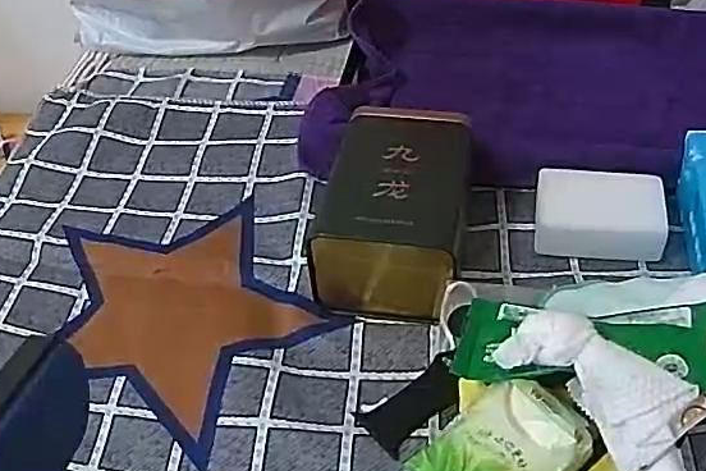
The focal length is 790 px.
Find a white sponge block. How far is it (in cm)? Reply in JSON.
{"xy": [591, 214], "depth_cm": 46.7}
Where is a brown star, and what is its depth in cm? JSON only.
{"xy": [172, 312], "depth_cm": 43.2}
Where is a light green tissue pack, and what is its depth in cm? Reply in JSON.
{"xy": [498, 462], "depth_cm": 32.7}
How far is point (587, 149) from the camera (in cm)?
50.6
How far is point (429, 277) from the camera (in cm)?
41.4
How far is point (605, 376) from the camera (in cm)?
32.7
